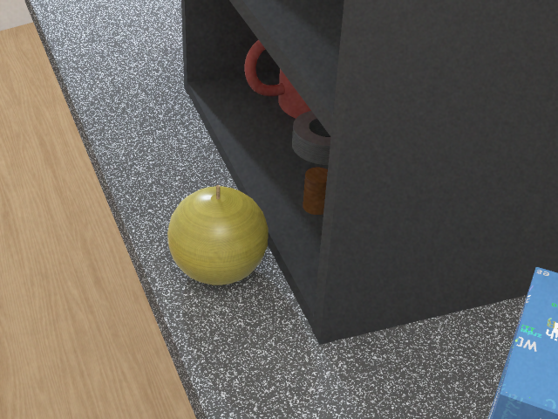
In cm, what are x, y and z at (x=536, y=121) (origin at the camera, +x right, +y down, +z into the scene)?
(15.1, -5.1, 46.5)

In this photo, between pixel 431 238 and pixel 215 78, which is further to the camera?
pixel 215 78

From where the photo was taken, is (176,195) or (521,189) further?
(176,195)

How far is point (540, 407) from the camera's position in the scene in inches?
9.63

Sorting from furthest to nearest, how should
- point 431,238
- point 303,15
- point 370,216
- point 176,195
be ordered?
point 176,195 → point 303,15 → point 431,238 → point 370,216

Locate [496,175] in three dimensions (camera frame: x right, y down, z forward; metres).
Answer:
(0.131, -0.021, 0.480)

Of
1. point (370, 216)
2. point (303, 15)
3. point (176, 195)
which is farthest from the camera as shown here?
point (176, 195)

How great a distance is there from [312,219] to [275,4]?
0.528 feet

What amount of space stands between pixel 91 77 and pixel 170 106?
9.8 cm

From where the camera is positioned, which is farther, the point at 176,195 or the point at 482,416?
the point at 176,195

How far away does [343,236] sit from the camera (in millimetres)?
467

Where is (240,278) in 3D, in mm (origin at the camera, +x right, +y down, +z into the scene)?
(-26, 47, 543)

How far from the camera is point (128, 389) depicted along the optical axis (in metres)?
1.57

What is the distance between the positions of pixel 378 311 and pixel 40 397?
3.923 feet

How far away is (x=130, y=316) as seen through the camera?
173.2 centimetres

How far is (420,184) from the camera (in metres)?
0.46

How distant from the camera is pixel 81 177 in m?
2.13

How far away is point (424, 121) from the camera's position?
0.43 meters

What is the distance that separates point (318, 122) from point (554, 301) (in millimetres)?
425

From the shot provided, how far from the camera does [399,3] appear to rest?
15.15 inches

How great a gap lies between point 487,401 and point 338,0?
0.29 m

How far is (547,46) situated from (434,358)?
0.21m

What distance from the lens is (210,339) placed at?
518 mm
